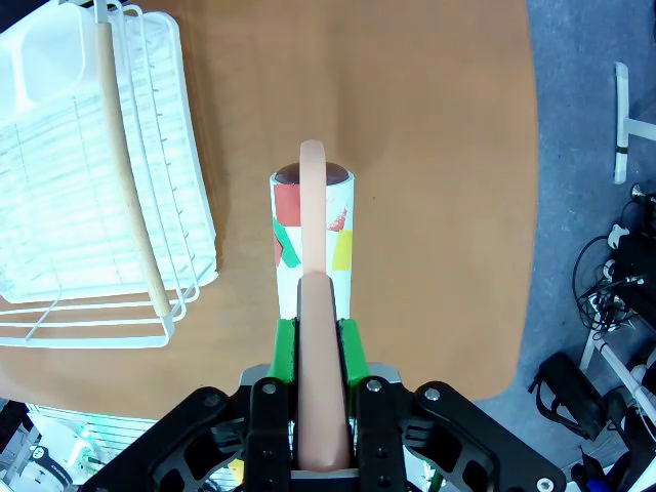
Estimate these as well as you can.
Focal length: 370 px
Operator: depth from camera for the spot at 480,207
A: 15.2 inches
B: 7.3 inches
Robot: A
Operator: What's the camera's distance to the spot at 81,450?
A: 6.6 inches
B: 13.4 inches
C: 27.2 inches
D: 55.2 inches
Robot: C
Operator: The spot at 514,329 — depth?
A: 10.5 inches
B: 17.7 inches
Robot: B
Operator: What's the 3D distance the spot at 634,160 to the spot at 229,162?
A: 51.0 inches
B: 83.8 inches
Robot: A
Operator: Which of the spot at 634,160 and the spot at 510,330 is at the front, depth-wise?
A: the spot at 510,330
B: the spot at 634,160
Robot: A
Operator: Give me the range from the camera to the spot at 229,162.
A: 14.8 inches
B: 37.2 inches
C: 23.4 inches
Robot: A
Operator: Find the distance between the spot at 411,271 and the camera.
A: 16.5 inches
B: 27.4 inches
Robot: A
